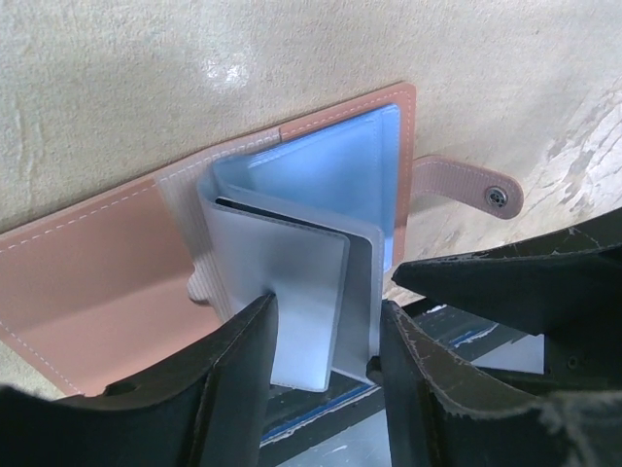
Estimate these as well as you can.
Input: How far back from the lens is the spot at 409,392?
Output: About 3.1 inches.
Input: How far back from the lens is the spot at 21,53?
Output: About 4.0 inches.
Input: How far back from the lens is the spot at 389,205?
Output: About 7.5 inches.
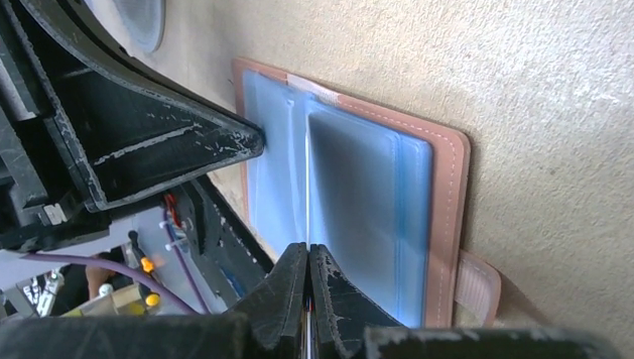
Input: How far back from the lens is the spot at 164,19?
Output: About 12.8 inches.
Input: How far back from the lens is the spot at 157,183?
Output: About 8.4 inches.
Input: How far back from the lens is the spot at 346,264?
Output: About 7.8 inches.
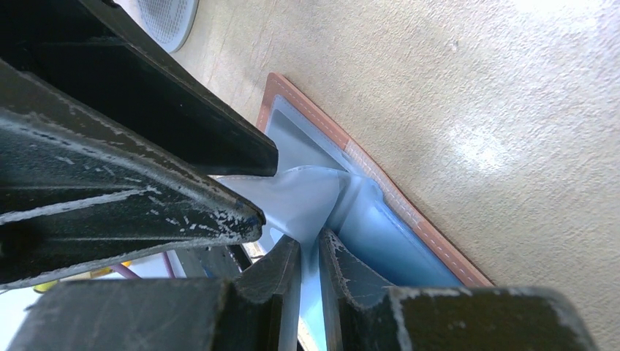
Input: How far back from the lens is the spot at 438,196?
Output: About 4.1 inches.
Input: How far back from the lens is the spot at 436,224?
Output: About 4.2 inches.
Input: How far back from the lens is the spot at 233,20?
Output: About 7.2 inches.
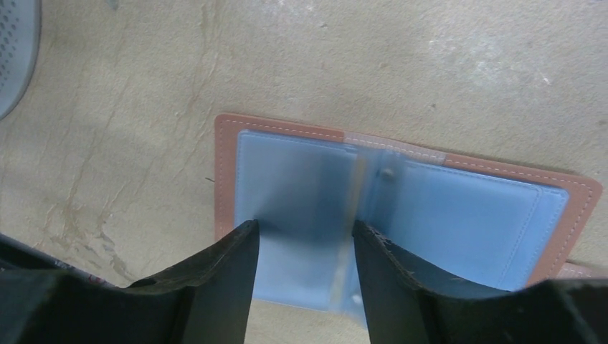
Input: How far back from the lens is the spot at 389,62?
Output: About 4.8 inches.
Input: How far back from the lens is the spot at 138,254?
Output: About 7.6 inches.
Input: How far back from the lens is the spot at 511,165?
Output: About 5.1 inches.
